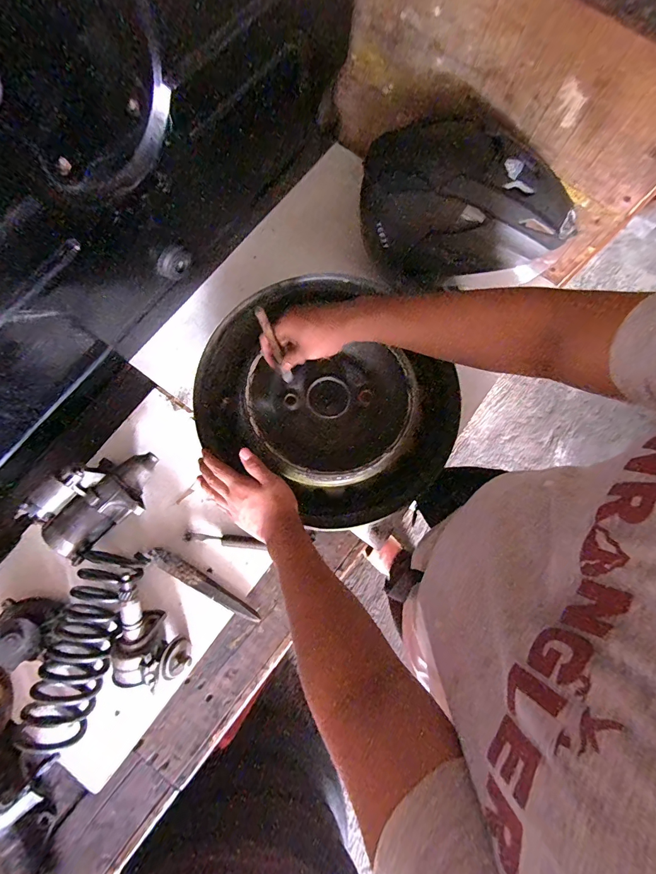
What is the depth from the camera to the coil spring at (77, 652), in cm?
58.3
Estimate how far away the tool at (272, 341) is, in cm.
51.4
